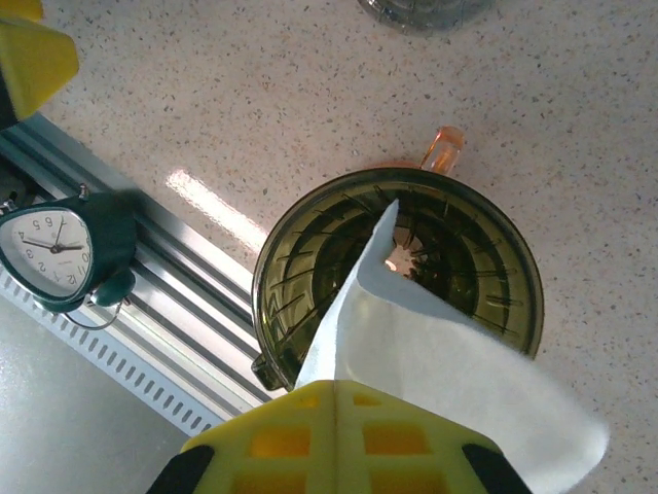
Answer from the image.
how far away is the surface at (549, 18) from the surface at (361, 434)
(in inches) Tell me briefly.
About 11.6 in, straight-line.
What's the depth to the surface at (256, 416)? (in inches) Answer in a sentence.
I'd estimate 2.9 in.
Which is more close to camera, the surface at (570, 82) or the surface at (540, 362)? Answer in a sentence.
The nearer one is the surface at (570, 82).
